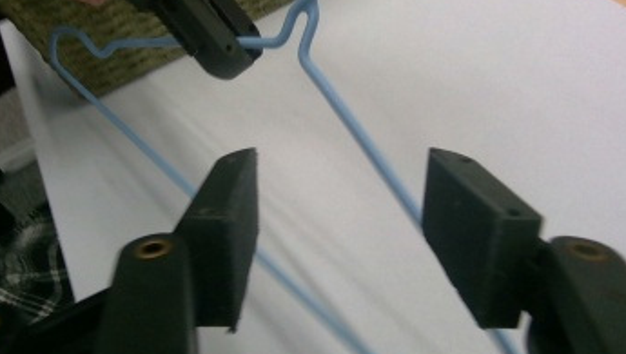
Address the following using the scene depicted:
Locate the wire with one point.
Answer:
[358,138]

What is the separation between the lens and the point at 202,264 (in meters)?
0.075

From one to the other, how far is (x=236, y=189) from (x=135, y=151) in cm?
27.7

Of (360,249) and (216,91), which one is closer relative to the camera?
(360,249)

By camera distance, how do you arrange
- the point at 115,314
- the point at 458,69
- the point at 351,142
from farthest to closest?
the point at 458,69
the point at 351,142
the point at 115,314

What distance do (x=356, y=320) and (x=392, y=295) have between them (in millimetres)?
28

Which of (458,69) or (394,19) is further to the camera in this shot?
(394,19)

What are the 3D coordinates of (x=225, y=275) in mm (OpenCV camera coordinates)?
(-17, 19, 76)

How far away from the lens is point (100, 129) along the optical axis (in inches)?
13.43

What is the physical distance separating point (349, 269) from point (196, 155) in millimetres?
152

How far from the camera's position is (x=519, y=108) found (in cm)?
30.5

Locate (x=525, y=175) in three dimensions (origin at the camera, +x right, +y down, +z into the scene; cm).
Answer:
(14.8, -0.1, 27.8)

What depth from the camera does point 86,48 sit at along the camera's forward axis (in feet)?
1.055

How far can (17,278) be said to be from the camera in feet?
1.162

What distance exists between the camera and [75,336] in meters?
0.065

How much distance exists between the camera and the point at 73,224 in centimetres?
29.8

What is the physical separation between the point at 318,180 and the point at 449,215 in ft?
0.671

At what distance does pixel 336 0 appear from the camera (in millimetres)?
391
